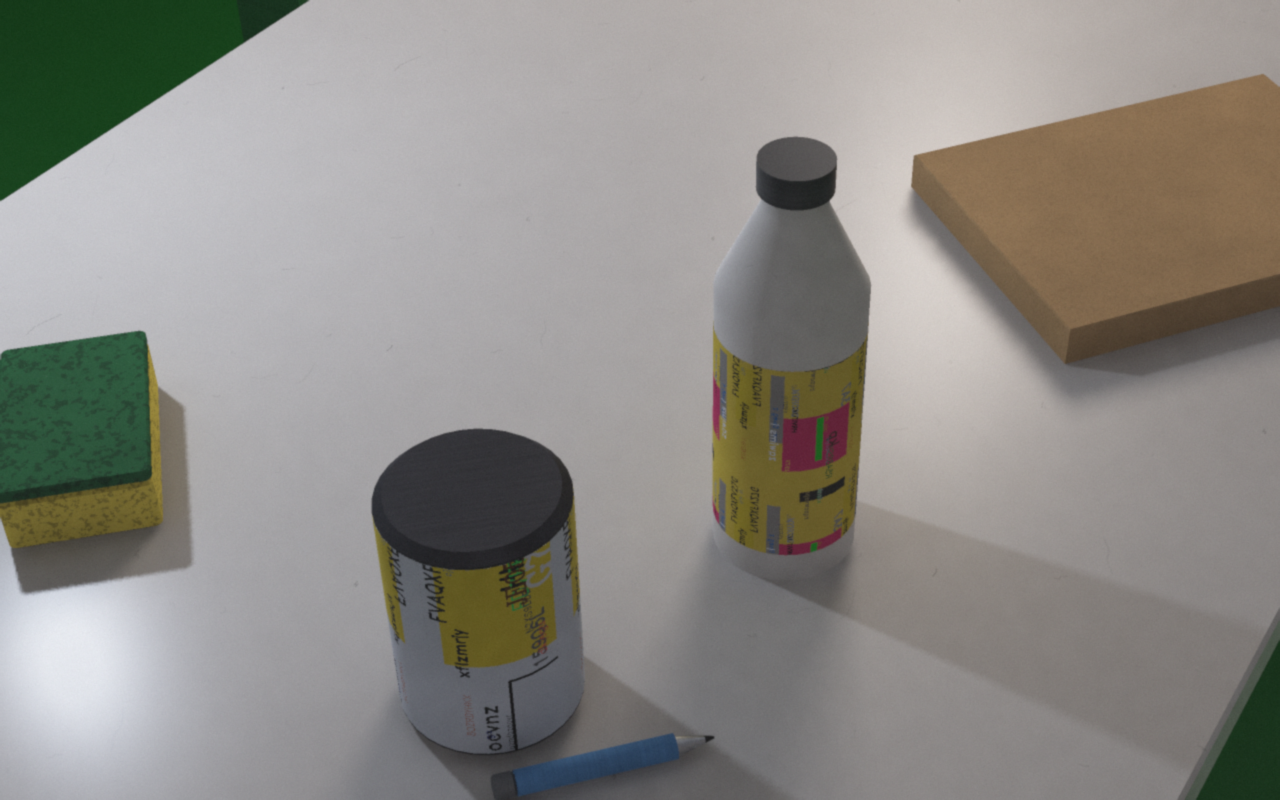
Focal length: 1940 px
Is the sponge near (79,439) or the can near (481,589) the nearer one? The can
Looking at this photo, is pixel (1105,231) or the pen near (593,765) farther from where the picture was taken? Pixel (1105,231)
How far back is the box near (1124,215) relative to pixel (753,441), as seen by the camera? 20.6 cm
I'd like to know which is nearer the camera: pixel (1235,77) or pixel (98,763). Pixel (98,763)
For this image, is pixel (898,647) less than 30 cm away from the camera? No
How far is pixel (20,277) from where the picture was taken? 99.6 cm
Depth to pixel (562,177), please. 105.6 cm
